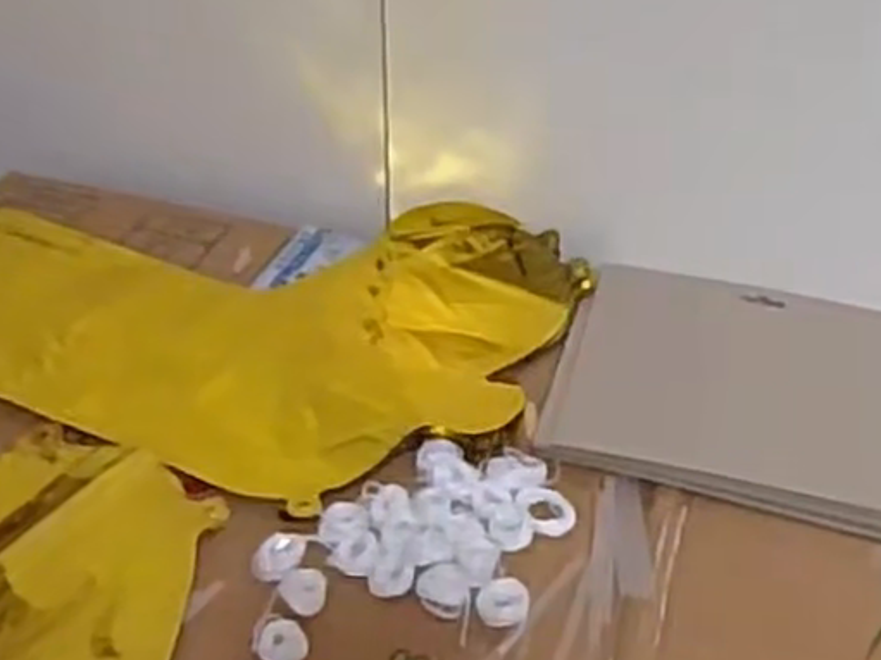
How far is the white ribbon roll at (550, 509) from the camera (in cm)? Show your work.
Edges: (520, 505), (573, 506)
Real size ~ 2.5 cm
Apparent size = sqrt((573 - 520)**2 + (506 - 505)**2) = 53 px
Focal length ~ 1200 px
Distance = focal length * real size / apparent size = 1200 * 2.5 / 53 = 56.6 cm
